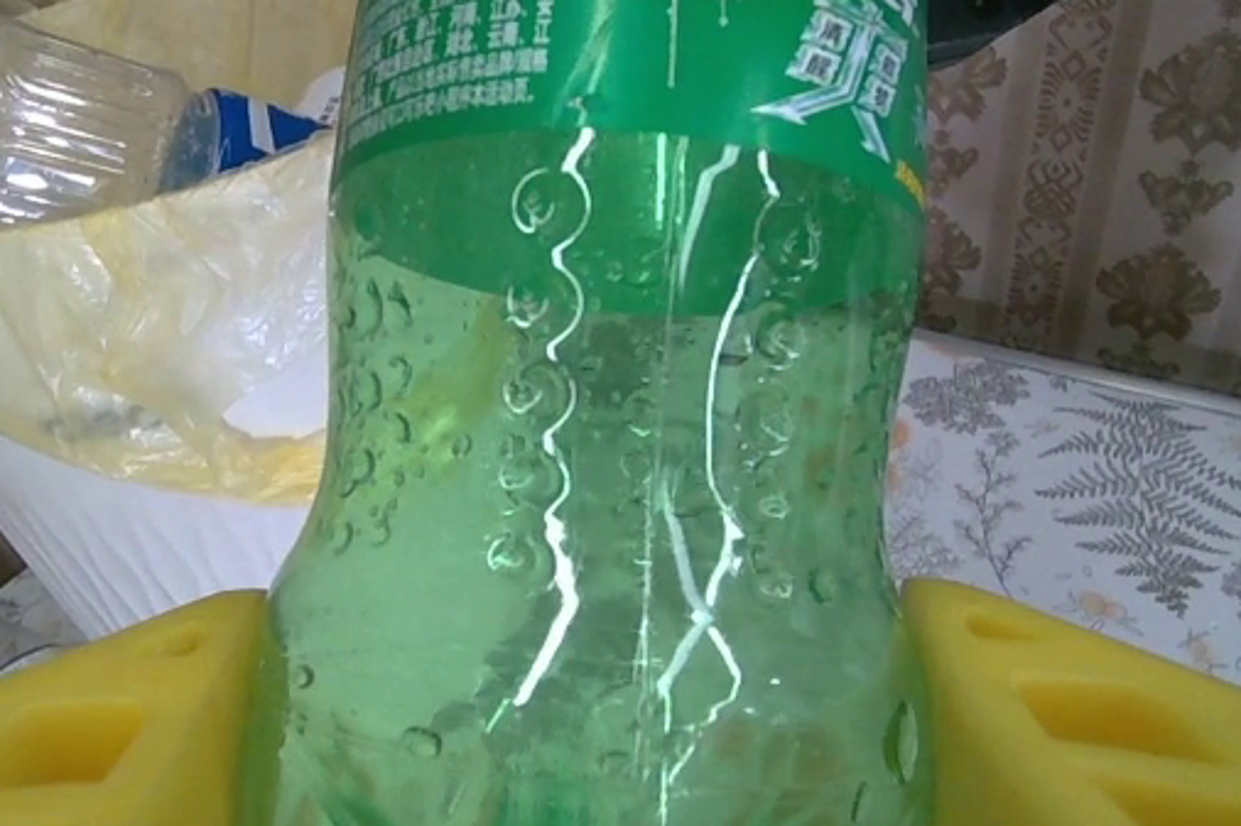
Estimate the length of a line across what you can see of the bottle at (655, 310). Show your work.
Real span ≈ 5.5 cm
Endpoints: (329, 310), (911, 310)
Apparent span = 911 − 329 = 582 px
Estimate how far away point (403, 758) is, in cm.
7.3
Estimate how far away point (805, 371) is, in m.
0.080
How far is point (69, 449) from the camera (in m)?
0.282
